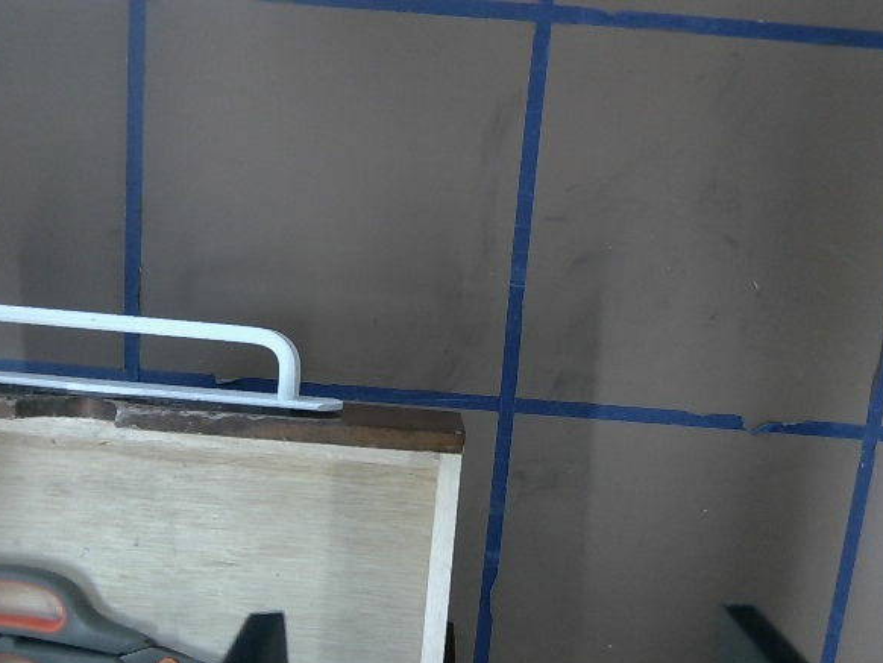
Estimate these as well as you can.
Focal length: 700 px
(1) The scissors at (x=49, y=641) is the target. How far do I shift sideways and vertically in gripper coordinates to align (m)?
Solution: Move the gripper 0.209 m left and 0.096 m down.
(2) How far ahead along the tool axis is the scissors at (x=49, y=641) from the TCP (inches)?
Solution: Around 7.1 in to go.
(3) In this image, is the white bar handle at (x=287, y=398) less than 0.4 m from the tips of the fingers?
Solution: yes
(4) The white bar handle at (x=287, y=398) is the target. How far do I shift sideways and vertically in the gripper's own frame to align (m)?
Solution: Shift 0.081 m left and 0.030 m up.
